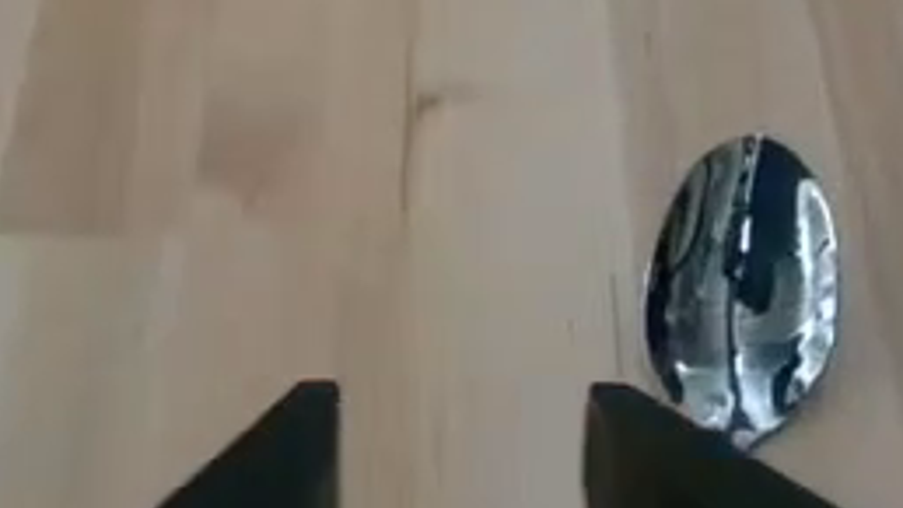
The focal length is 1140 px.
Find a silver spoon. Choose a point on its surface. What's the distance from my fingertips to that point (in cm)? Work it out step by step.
Where the fingertips would meet: at (469, 429), depth ≈ 11.0 cm
Silver spoon: at (740, 306), depth ≈ 19.8 cm
Ahead = object depth - fingertip depth = 19.8 - 11.0 = 8.8 cm
Right of the fingertips ≈ 5.6 cm
Down from the fingertips ≈ -0.6 cm
Total distance = sqrt(ahead^2 + right^2 + down^2) = sqrt(8.8^2 + 5.6^2 + (-0.6)^2) = 10.4 cm
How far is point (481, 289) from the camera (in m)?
0.224
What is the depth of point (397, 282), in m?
0.227
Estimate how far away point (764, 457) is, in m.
0.202
